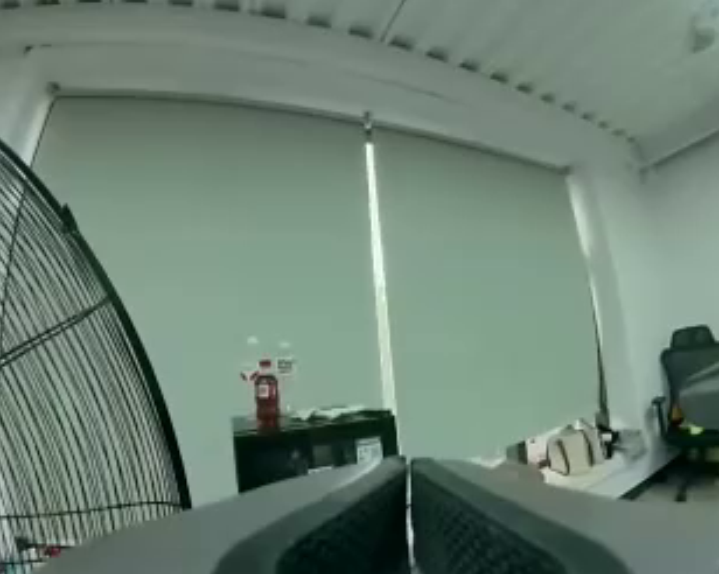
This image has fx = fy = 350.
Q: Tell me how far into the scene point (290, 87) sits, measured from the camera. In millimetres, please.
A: Maybe 1761 millimetres.
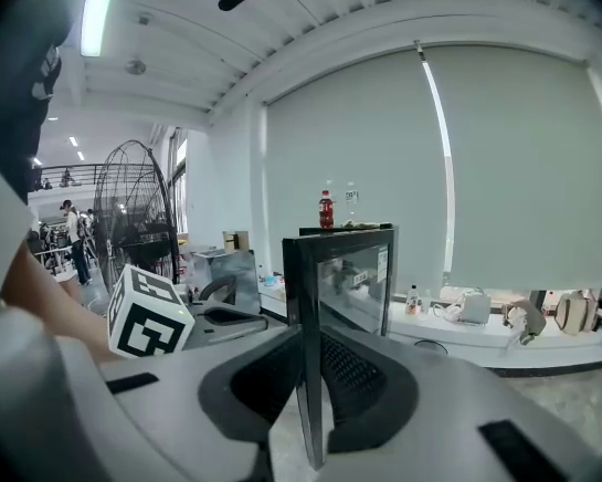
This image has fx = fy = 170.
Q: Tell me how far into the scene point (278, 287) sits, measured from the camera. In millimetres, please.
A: Maybe 1718 millimetres.
